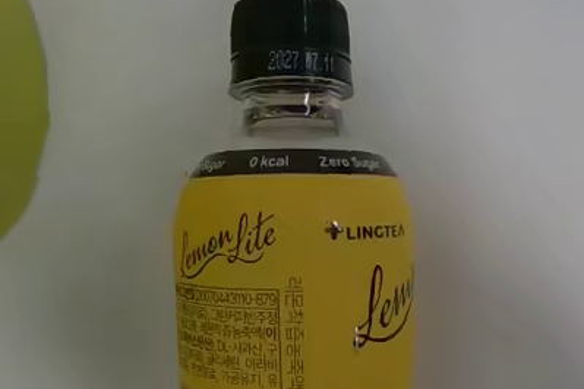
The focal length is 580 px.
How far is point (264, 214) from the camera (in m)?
0.124
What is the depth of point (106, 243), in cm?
19.9
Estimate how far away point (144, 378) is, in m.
0.203
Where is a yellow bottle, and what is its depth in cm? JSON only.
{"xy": [293, 278], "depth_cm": 12.5}
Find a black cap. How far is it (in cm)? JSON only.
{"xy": [267, 34], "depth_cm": 13.7}
